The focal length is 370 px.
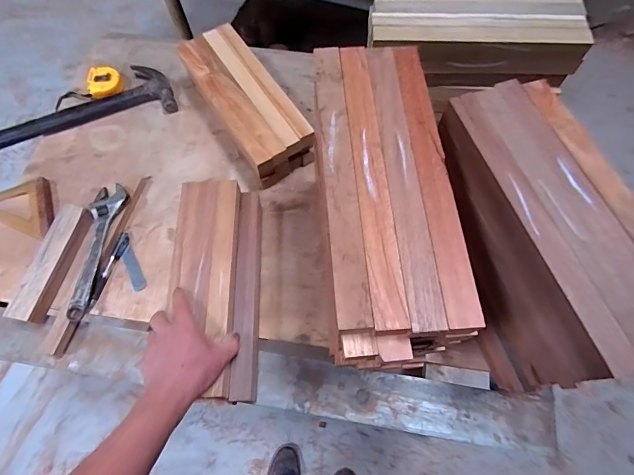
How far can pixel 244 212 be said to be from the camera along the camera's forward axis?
24.48 inches

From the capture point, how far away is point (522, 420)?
0.553m

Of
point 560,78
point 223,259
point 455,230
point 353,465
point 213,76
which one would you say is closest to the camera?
point 455,230

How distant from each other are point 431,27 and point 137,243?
611 millimetres

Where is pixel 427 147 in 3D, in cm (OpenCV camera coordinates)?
(11.3, -9.1, 38.0)

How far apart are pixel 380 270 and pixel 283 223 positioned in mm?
373

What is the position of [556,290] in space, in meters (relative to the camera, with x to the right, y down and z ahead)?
(0.230, 0.051, 0.357)

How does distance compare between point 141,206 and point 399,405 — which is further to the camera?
point 141,206

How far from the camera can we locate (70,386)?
123.3 centimetres

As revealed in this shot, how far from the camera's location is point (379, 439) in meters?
1.156

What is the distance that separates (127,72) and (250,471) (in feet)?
3.728

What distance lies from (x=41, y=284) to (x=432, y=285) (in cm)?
60.1

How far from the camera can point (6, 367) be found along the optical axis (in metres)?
1.260

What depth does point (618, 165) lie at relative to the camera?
5.348 ft

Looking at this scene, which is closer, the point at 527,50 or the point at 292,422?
the point at 527,50

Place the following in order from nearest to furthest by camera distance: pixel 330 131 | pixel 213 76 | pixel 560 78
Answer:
pixel 330 131 < pixel 560 78 < pixel 213 76

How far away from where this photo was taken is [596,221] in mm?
372

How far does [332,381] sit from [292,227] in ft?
0.882

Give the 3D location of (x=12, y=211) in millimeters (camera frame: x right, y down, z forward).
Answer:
(-548, -47, 677)

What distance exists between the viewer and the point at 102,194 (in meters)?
0.664

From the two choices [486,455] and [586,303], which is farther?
[486,455]

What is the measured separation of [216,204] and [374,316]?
14.68 inches

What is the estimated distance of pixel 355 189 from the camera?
363 millimetres
